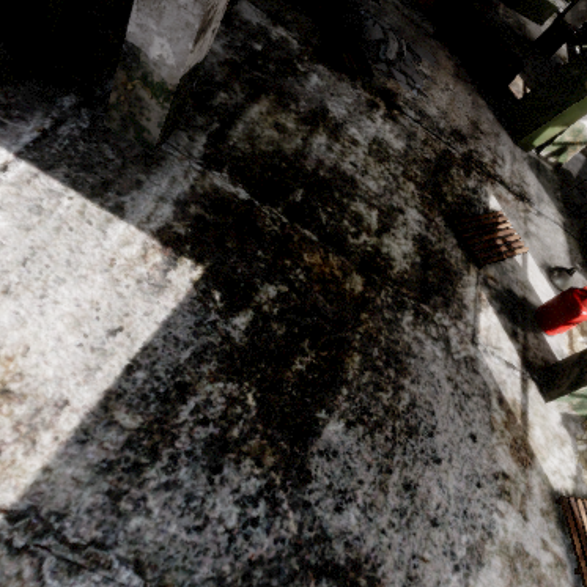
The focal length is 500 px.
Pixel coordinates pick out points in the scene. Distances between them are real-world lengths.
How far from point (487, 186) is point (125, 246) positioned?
614cm

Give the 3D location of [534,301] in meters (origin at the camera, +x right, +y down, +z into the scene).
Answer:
(3.57, 0.10, 7.13)

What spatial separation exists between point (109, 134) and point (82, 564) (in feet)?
12.3

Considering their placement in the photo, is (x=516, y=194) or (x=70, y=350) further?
(x=516, y=194)

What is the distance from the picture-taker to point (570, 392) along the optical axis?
5822mm

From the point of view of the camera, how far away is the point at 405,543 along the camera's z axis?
440cm

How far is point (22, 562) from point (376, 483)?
267 cm

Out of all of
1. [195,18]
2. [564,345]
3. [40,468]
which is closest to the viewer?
[40,468]

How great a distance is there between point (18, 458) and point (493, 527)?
162 inches

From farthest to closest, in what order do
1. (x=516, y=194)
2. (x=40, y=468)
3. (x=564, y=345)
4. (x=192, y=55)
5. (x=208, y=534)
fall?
(x=516, y=194), (x=564, y=345), (x=192, y=55), (x=208, y=534), (x=40, y=468)

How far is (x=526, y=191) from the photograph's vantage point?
880 centimetres

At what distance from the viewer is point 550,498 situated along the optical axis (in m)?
5.38

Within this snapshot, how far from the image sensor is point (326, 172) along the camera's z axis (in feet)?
21.1

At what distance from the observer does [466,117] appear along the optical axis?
30.2ft

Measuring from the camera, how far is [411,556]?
14.3 ft

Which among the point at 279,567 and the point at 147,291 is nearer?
the point at 279,567

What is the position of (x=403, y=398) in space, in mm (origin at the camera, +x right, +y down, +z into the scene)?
(1154, 1067, 5162)

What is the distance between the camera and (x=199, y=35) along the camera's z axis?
4.23 meters

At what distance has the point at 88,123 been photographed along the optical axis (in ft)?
16.8

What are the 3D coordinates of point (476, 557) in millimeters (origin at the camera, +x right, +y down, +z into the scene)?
(1692, 2405, 4628)

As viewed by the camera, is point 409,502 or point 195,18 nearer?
point 195,18

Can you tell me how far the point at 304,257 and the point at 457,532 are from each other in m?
3.07

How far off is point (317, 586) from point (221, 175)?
13.1 feet
